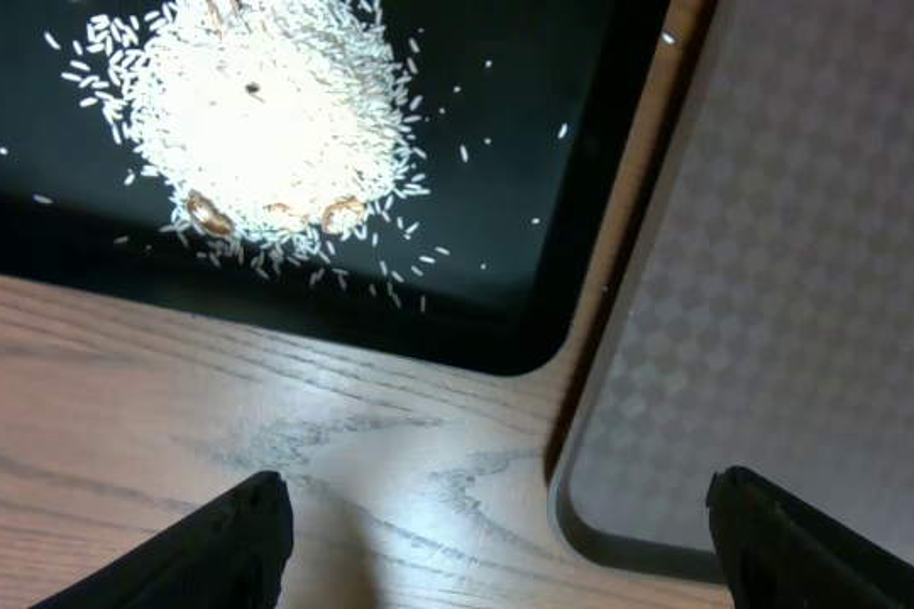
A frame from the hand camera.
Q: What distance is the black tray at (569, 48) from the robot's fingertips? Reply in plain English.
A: From the end effector fingertips to the black tray it is 203 millimetres.
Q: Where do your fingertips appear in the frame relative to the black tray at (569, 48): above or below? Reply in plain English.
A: In the frame, the fingertips are below the black tray at (569, 48).
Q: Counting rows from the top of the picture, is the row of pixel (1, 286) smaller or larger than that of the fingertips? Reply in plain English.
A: The row number is smaller for pixel (1, 286).
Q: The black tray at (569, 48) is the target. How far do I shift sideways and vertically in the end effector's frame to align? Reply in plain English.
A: In the gripper frame, pointing the fingers straight at the black tray at (569, 48) calls for a shift of 31 millimetres right and 68 millimetres up.
